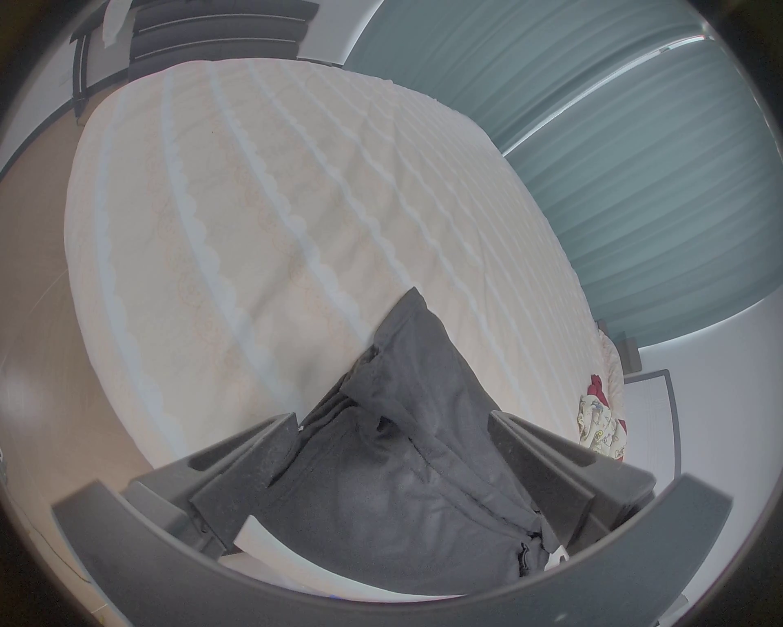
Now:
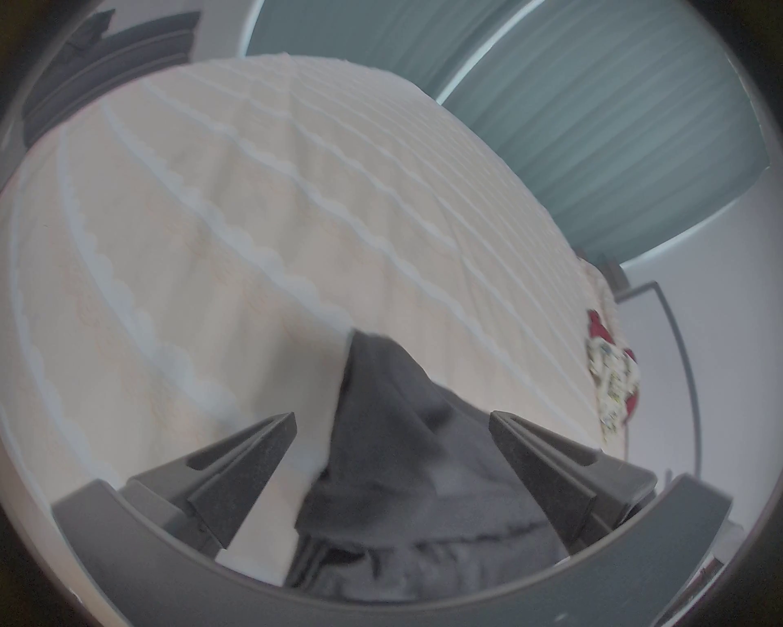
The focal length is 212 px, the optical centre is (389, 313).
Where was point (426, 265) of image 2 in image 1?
[459, 268]
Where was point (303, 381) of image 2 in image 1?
[374, 292]
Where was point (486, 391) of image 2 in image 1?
[480, 366]
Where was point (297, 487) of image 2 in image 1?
[349, 348]
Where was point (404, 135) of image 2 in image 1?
[467, 178]
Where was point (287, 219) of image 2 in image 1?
[385, 207]
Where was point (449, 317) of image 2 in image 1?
[466, 305]
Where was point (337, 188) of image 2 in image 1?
[416, 201]
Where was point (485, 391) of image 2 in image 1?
[479, 365]
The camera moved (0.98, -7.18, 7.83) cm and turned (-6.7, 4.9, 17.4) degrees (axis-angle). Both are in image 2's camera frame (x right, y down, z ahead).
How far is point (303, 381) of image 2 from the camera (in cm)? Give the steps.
Same point in image 1: (374, 292)
Lens distortion: small
Corrected for the turn = (374, 292) rotated by (6.7, -4.9, -17.4) degrees = (346, 275)
Shift in y = 275 − 381 = -106 px
Pixels from centre = 275 − 313 = -38 px
Depth = (focal length × move down − pixels from centre × move ahead) / shift = (212 × (-7.18) − (-38) × 7.83) / (-106) = (-1522.16 − (-297.54)) / (-106) = -1224.62 / (-106) = 11.6 cm
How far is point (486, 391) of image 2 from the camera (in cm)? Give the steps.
Same point in image 1: (480, 366)
Lens distortion: too large to triangulate
Depth ≈ 18.7 cm
